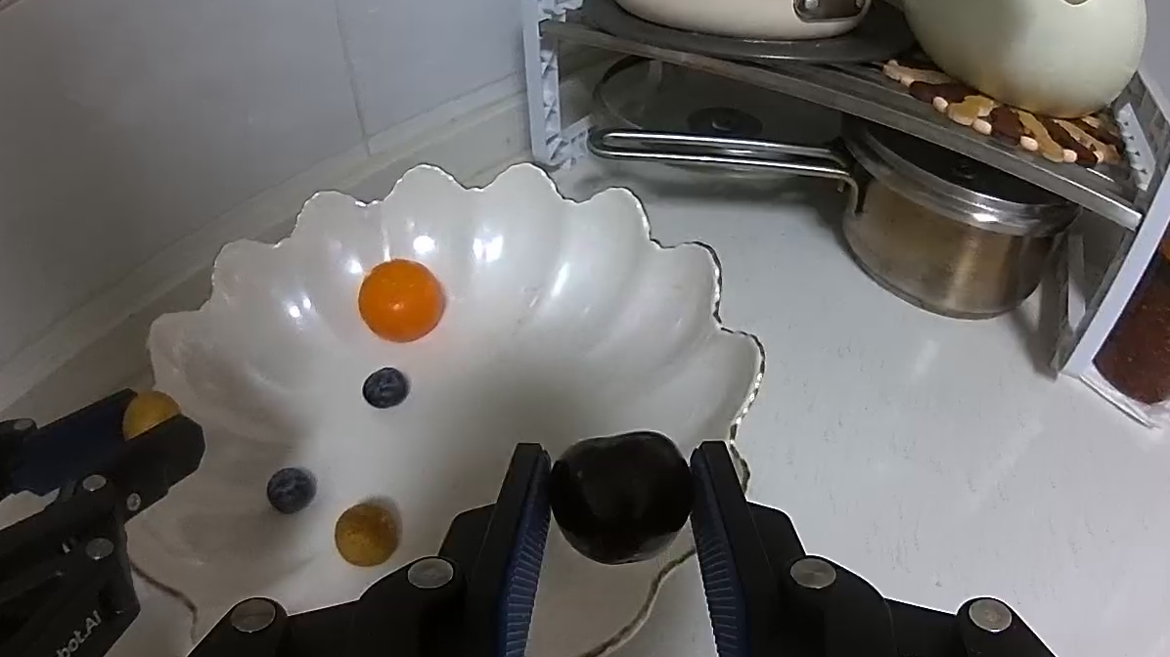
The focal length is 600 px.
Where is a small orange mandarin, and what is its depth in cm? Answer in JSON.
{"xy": [401, 297], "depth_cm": 29.5}
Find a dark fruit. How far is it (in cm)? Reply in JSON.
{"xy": [618, 491], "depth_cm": 10.6}
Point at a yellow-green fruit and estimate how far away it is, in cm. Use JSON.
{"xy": [146, 412], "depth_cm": 13.8}
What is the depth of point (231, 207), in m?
0.33
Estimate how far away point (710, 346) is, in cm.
25.1
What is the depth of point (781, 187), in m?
0.44
